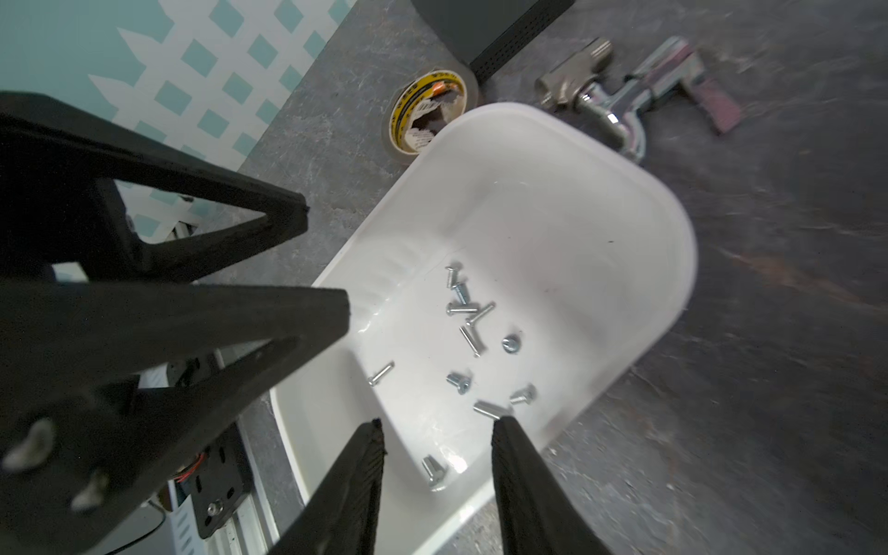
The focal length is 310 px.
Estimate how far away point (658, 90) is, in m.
0.20
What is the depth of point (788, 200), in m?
0.17
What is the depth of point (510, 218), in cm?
23.9
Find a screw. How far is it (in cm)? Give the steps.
Position in the image: (491, 305)
Edge pixels: (465, 325), (495, 304)
Size in pixels = √((495 - 465)² + (325 - 304)²) = 37 px
True size ≈ 2.6 cm
Distance = focal length × true size / size in pixels = 310 × 2.6 / 37 = 21.8 cm
